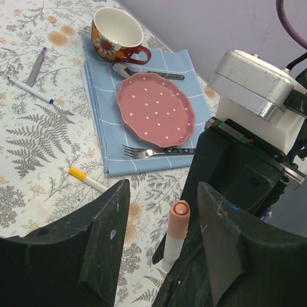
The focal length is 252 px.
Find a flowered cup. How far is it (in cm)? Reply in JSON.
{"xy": [116, 32], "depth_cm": 57.1}
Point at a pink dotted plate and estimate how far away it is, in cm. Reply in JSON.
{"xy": [155, 109], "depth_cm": 58.2}
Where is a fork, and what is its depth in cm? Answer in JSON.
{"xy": [157, 152], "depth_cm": 53.9}
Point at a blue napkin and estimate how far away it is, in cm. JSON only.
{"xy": [96, 109], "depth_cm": 50.7}
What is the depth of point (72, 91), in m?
0.51
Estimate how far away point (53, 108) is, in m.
0.47
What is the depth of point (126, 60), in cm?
57.5
